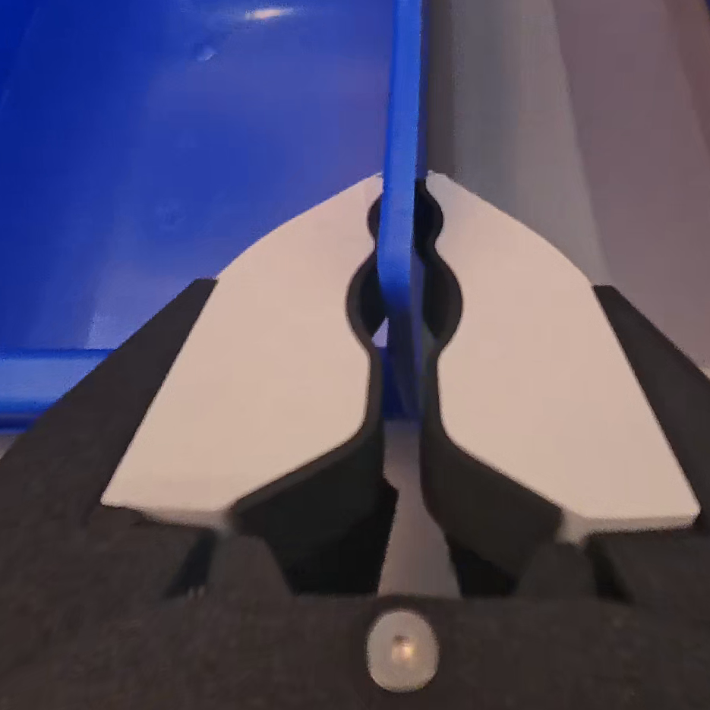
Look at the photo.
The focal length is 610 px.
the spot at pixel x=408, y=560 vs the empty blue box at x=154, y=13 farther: The empty blue box at x=154, y=13.
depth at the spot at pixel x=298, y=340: 3.4 inches.
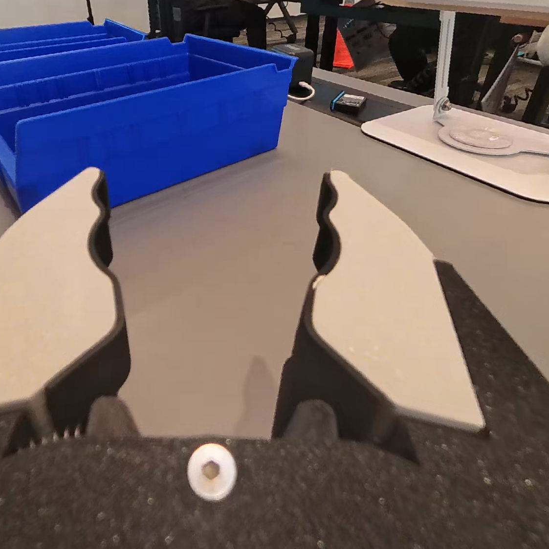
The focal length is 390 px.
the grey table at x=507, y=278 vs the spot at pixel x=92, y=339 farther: The grey table at x=507, y=278.
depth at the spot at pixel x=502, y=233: 13.5 inches.
